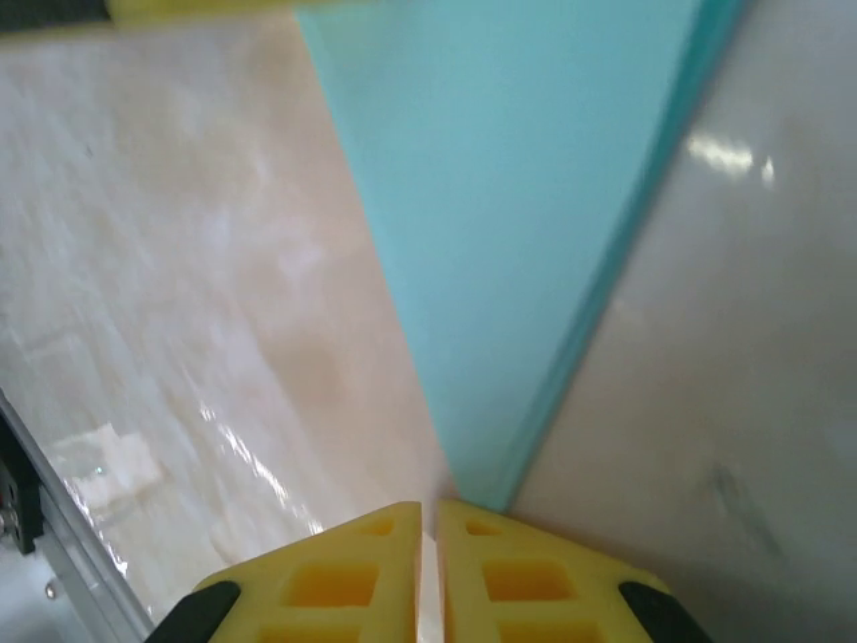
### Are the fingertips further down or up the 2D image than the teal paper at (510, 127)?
Down.

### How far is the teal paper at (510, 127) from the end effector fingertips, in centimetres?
Approximately 7cm.

